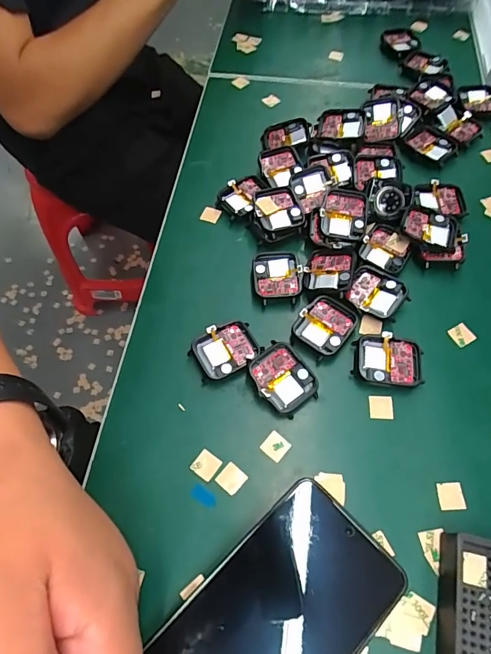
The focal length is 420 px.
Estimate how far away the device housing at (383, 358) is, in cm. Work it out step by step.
Edges: (353, 361), (421, 361)
Actual size: about 4.8 cm
Size in the image = 421 - 353 = 68 px
Distance from the camera = focal length * actual size / size in the image = 420 * 4.8 / 68 = 29.6 cm
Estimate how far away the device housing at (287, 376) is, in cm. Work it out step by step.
Edges: (258, 355), (302, 405)
Actual size: about 4.6 cm
Size in the image = sqrt((302 - 258)^2 + (405 - 355)^2) = 67 px
Distance from the camera = focal length * actual size / size in the image = 420 * 4.6 / 67 = 28.8 cm
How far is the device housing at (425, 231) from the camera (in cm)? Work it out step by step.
Edges: (401, 221), (456, 236)
Actual size: about 4.7 cm
Size in the image = sqrt((456 - 401)^2 + (236 - 221)^2) = 57 px
Distance from the camera = focal length * actual size / size in the image = 420 * 4.7 / 57 = 34.6 cm
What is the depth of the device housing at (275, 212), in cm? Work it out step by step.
Edges: (278, 188), (278, 241)
Actual size: about 4.4 cm
Size in the image = 241 - 188 = 53 px
Distance from the camera = focal length * actual size / size in the image = 420 * 4.4 / 53 = 34.9 cm
